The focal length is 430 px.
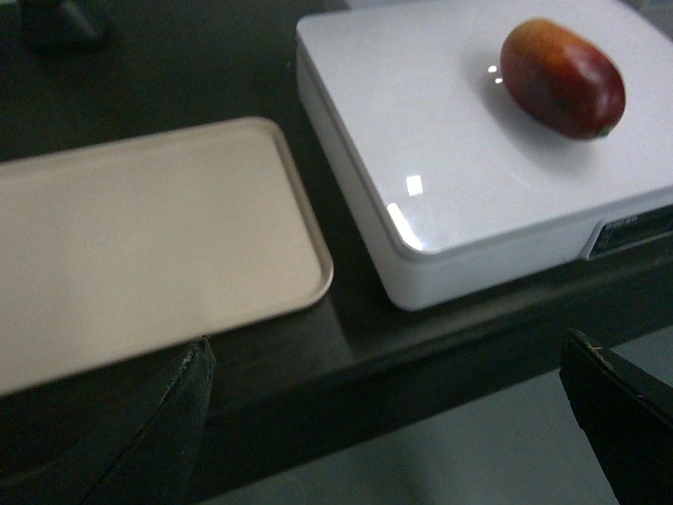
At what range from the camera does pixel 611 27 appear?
0.413 metres

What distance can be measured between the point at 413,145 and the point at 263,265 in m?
0.155

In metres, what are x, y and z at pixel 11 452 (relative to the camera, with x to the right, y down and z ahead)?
(-0.223, 0.127, 0.277)

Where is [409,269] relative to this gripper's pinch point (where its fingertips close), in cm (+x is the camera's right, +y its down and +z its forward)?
(3.1, -1.7, 17.4)

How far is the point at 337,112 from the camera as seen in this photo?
1.085 feet

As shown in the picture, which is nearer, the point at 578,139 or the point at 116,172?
the point at 578,139

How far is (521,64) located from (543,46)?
0.018 m

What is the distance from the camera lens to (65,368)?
302mm

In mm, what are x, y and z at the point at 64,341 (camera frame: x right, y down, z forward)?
(-213, 60, 314)

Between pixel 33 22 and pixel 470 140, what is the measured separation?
1.661 feet

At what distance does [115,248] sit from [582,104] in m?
0.378

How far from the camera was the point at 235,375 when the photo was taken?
30.9 centimetres

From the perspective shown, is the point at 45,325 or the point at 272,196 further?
the point at 272,196

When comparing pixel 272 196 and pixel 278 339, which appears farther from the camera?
pixel 272 196

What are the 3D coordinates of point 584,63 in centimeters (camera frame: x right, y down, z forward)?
(16.1, -13.5, 28.6)

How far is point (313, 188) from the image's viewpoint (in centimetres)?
40.0

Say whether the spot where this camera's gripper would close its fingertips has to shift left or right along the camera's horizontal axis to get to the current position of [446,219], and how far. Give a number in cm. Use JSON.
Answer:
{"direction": "right", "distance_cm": 5.7}

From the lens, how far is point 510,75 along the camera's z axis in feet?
1.010

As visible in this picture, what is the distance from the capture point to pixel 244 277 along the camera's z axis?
1.142ft

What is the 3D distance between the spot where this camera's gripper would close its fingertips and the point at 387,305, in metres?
0.240

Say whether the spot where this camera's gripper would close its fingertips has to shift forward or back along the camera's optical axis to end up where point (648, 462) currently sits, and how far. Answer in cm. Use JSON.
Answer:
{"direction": "back", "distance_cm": 2.6}

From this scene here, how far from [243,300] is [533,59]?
0.278 metres

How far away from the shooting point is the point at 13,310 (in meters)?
0.326

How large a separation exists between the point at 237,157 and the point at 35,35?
0.298m

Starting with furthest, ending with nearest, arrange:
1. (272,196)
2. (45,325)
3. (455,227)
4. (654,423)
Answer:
(272,196) → (45,325) → (455,227) → (654,423)

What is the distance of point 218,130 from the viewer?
1.408 ft

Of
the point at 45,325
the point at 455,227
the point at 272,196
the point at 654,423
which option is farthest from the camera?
the point at 272,196
